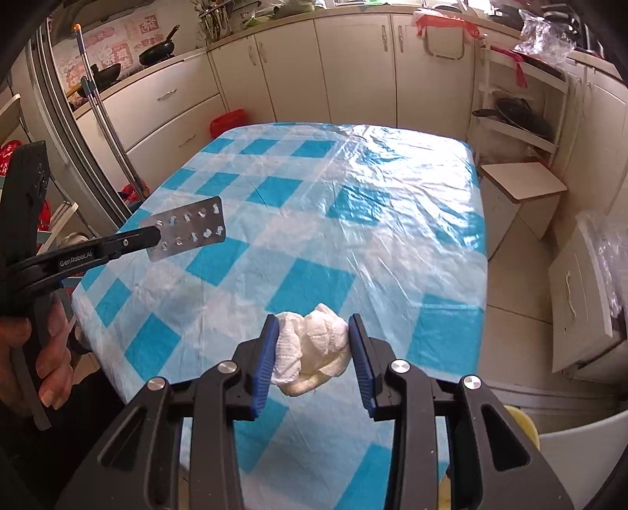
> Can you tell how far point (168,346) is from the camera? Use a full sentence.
Point (168,346) sits 0.170 meters from the camera.
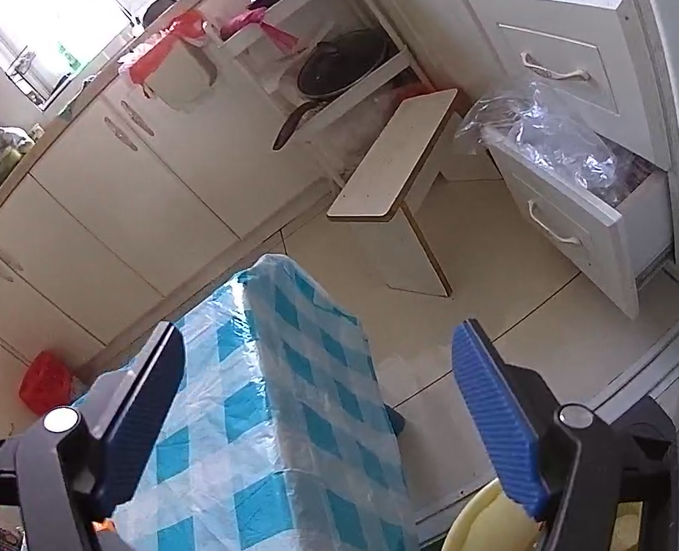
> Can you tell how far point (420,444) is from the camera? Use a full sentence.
Point (420,444) sits 0.742 meters from the camera.
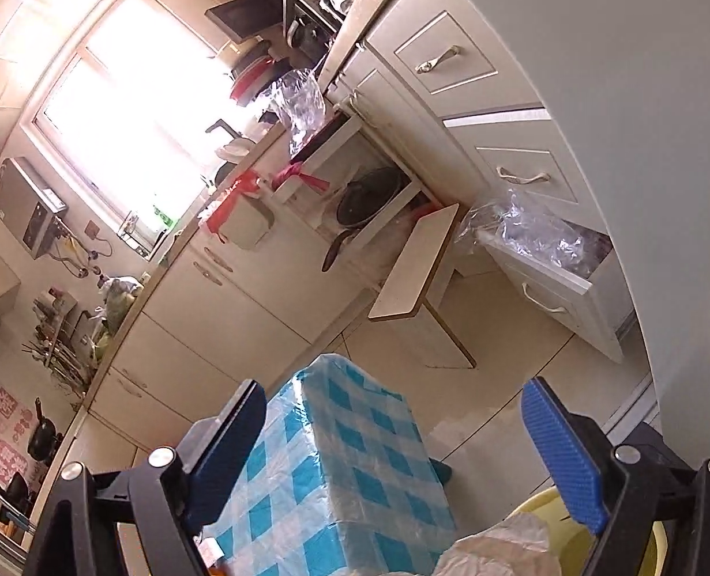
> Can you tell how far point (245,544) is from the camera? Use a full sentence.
Point (245,544) sits 0.377 meters from the camera.
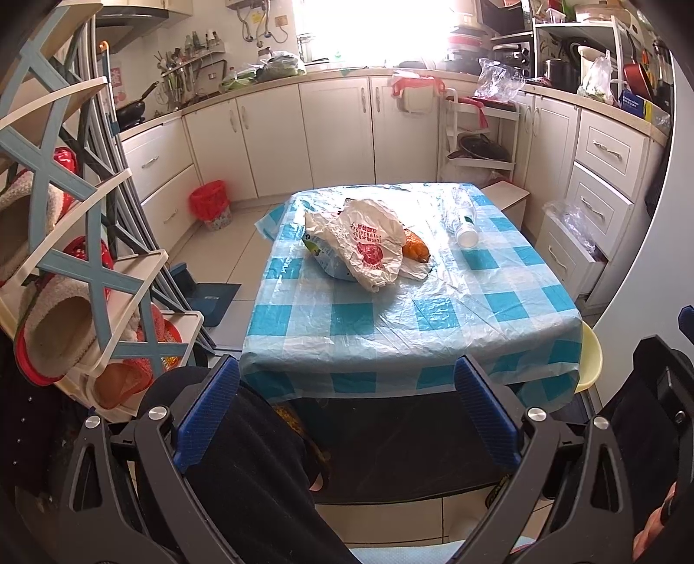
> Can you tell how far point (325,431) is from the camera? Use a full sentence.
Point (325,431) sits 0.564 meters from the camera.
